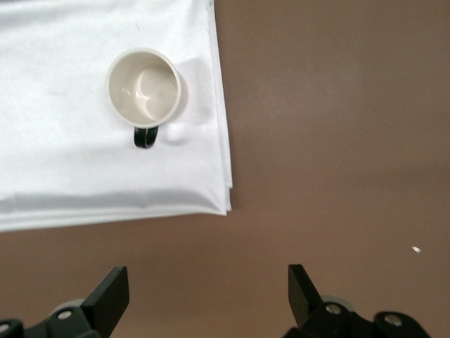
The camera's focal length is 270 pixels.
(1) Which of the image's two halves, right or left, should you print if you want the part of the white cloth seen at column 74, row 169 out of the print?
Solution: right
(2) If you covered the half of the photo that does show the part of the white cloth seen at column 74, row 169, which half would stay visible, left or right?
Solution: right
